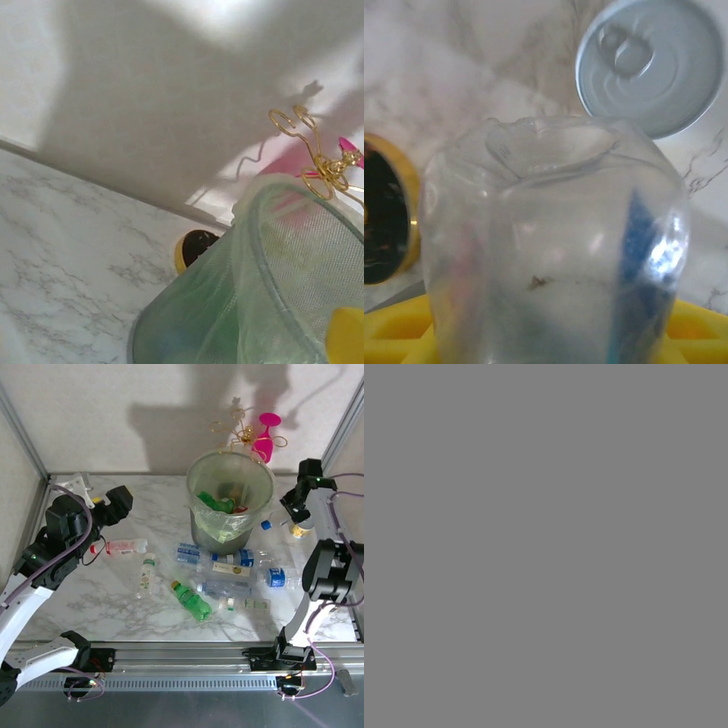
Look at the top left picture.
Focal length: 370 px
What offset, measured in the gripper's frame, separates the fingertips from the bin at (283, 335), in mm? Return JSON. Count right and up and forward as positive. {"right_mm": 99, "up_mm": -165, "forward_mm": 144}
